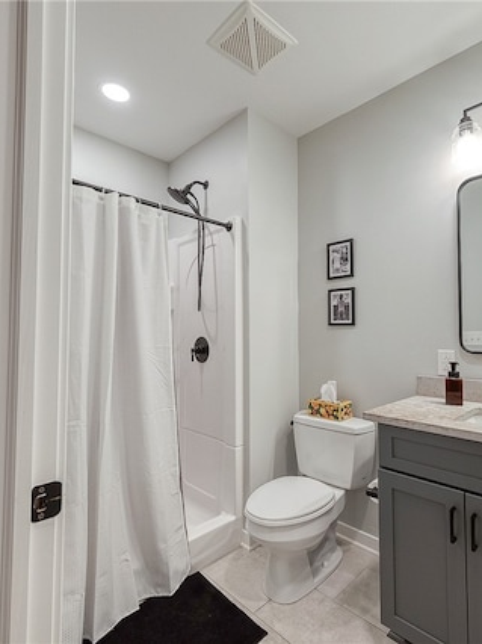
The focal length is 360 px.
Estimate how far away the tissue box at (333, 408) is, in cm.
198.7
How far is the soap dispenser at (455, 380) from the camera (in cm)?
162.3
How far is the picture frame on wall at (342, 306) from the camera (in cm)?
217.0
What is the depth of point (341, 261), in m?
2.182
